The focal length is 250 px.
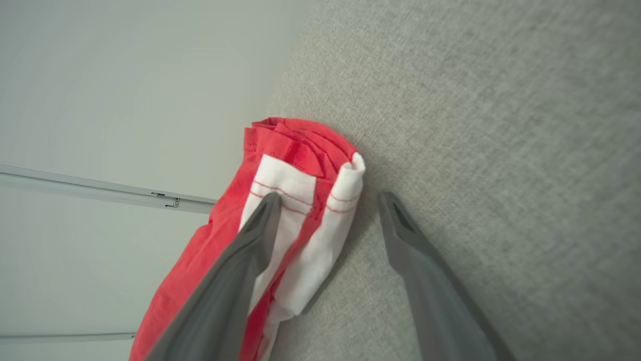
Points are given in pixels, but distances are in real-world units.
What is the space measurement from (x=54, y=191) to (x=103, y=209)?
11.4 cm

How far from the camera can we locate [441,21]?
89mm

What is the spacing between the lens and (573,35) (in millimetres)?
56

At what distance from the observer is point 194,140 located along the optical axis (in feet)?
2.036

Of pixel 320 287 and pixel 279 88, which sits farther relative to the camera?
pixel 279 88

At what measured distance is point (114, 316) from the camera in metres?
1.000

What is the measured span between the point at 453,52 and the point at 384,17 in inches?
2.01

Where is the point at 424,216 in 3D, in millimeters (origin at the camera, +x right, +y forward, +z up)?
(34, 82, -12)

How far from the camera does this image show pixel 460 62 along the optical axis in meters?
0.080

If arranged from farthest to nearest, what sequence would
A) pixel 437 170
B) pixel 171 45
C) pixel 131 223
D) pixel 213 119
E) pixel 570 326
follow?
pixel 131 223
pixel 213 119
pixel 171 45
pixel 437 170
pixel 570 326

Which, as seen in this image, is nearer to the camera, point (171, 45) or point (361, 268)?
point (361, 268)

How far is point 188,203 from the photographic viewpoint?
74.6 cm

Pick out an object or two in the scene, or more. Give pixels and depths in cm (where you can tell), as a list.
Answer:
- shorts (200, 250)
- bunched white hem (339, 217): 9.9 cm

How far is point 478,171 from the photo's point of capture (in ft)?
0.231

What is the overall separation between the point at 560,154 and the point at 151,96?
65.7 cm

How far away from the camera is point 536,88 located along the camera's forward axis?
6.2cm

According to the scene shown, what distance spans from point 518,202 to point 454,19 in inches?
2.57

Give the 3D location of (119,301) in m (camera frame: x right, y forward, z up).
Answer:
(-0.793, 0.945, -0.479)
